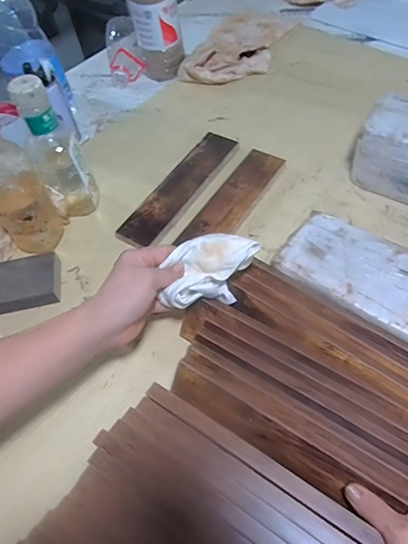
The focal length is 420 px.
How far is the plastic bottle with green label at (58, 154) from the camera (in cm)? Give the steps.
Edge pixels: (20, 75), (86, 215)
Physical size ≈ 21.1 cm
Size in pixels = √((86 − 20)² + (215 − 75)²) = 155 px
Distance from the camera = focal length × physical size ÷ size in pixels = 420 × 21.1 ÷ 155 = 57.2 cm
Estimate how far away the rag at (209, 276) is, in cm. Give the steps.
Edge pixels: (159, 265), (249, 265)
Physical size ≈ 9.9 cm
Size in pixels = 249 − 159 = 90 px
Distance from the camera = focal length × physical size ÷ size in pixels = 420 × 9.9 ÷ 90 = 46.2 cm
